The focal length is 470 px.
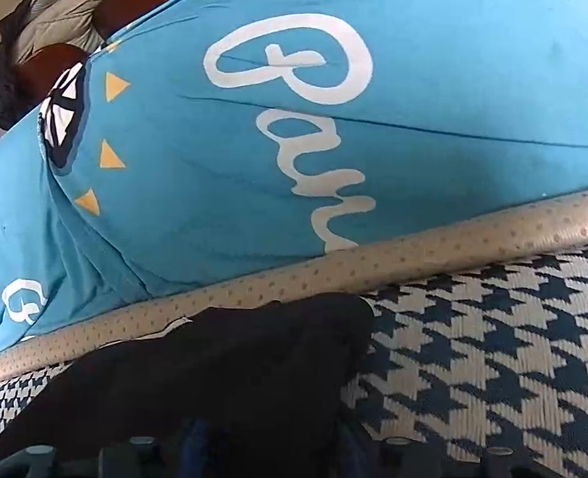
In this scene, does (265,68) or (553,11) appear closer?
(553,11)

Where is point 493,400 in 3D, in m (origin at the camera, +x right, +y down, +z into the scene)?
(0.068, 0.051, 0.140)

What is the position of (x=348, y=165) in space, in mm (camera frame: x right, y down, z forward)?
(27, -37, 234)

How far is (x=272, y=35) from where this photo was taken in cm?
22.4

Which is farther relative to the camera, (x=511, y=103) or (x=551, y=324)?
(x=511, y=103)

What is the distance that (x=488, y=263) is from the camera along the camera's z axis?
198 millimetres

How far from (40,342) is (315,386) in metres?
0.295

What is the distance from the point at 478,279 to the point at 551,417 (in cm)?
7.7

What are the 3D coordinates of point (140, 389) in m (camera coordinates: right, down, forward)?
(-0.061, 0.059, 0.174)

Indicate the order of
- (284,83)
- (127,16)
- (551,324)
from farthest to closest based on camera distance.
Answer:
(127,16)
(284,83)
(551,324)

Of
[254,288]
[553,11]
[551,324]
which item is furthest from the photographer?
[254,288]

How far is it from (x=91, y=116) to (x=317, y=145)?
0.148 metres

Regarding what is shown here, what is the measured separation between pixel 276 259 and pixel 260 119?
0.258 feet

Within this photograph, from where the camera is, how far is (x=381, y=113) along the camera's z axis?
219 mm

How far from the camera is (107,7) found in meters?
1.316

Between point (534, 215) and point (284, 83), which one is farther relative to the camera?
point (284, 83)

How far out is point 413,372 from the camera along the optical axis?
0.545 ft

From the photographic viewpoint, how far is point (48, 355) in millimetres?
326

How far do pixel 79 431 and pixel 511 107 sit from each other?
238 mm

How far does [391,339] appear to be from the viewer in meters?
0.185

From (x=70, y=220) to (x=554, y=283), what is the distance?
29.0cm

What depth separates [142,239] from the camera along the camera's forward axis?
28.5cm

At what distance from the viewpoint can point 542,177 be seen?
0.667 feet
